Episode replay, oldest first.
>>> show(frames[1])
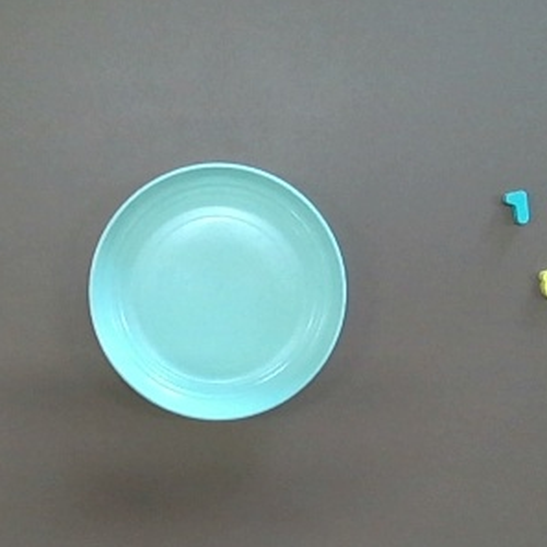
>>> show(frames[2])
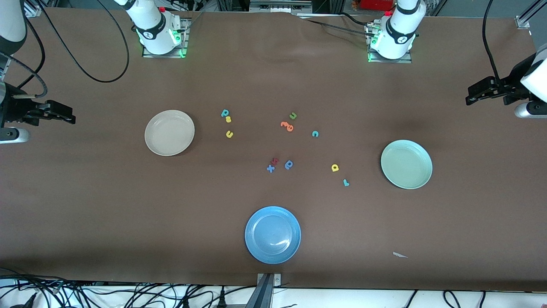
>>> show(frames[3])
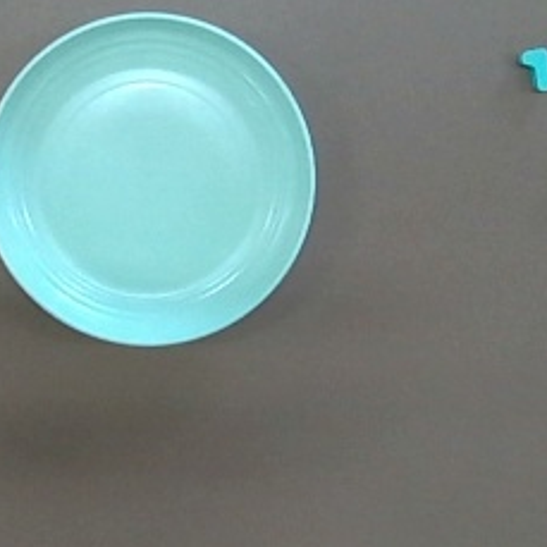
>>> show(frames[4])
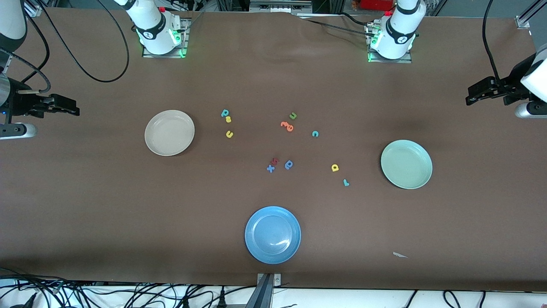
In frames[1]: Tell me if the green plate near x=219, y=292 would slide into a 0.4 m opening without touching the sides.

yes

